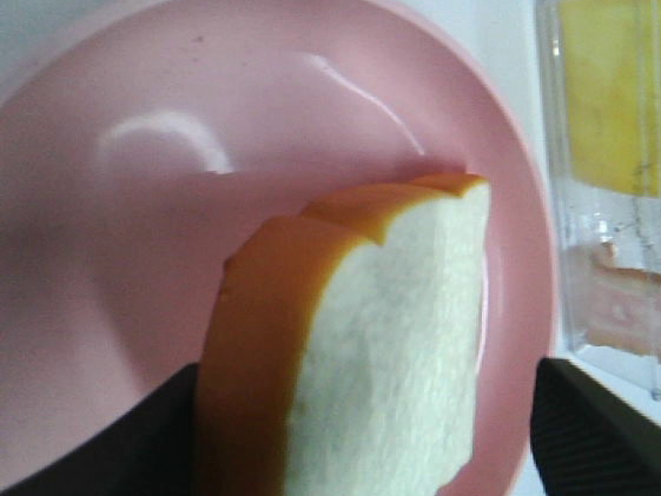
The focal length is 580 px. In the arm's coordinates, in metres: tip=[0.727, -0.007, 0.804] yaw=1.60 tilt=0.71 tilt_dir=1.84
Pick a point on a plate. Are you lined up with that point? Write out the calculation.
Plate: pixel (318, 92)
Going straight down, the gripper lands at: (228, 321)
Gap right in the image ≈ 0.030 m
Gap up in the image ≈ 0.065 m
Image right, in the arm's axes = (cos(yaw), sin(yaw)) = (cos(1.60), sin(1.60)) = (-0.029, 1.000)
Image up, in the arm's axes = (-sin(yaw), cos(yaw)) = (-1.000, -0.029)
Move = gap right × image right + gap up × image up = 0.030 × (-0.029, 1.000) + 0.065 × (-1.000, -0.029) = (-0.066, 0.028) m
Goal = tip + move = (0.727, -0.007) + (-0.066, 0.028) = (0.661, 0.021) m
Length of the move = √((-0.066)² + 0.028²) = 0.072 m
Lined up (within 0.02 m)? 0.072 ≥ 0.02, so no
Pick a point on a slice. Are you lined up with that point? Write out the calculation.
Slice: pixel (336, 391)
Going straight down, the gripper lands at: (228, 321)
Gap right in the image ≈ -0.019 m (as if seen from straight overhead; perspective puts the point's pixel right of the landing spot)
Gap up in the image ≈ 0.013 m (as if seen from straight overhead; perspective puts the point's pixel below the landing spot)
Image right, in the arm's axes = (cos(yaw), sin(yaw)) = (cos(1.60), sin(1.60)) = (-0.029, 1.000)
Image up, in the arm's axes = (-sin(yaw), cos(yaw)) = (-1.000, -0.029)
Move = gap right × image right + gap up × image up = -0.019 × (-0.029, 1.000) + 0.013 × (-1.000, -0.029) = (-0.012, -0.019) m
Goal = tip + move = (0.727, -0.007) + (-0.012, -0.019) = (0.715, -0.026) m
Length of the move = √((-0.012)² + (-0.019)²) = 0.022 m
Lined up (within 0.02 m)? 0.022 ≥ 0.02, so no
